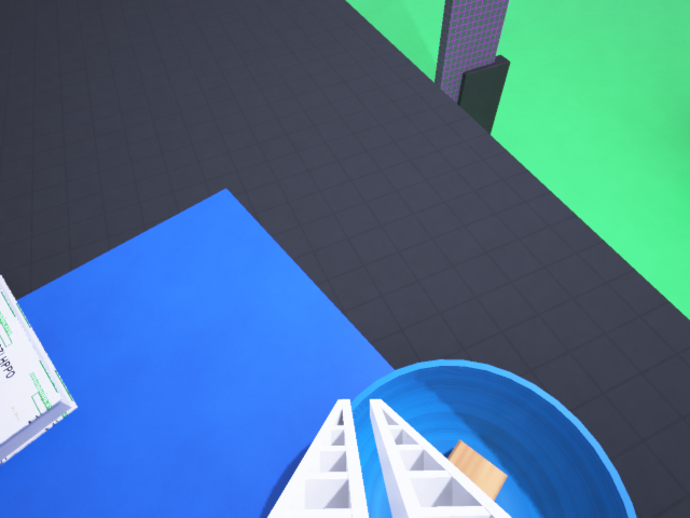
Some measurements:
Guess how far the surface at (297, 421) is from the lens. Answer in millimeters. 215 mm.
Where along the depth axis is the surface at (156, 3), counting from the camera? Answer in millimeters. 526 mm.
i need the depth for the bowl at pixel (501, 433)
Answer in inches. 7.8 in.
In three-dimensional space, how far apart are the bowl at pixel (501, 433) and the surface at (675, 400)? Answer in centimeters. 9.5 cm.
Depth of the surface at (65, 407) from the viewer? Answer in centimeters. 22.0 cm.
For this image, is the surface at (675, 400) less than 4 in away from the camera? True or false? False.
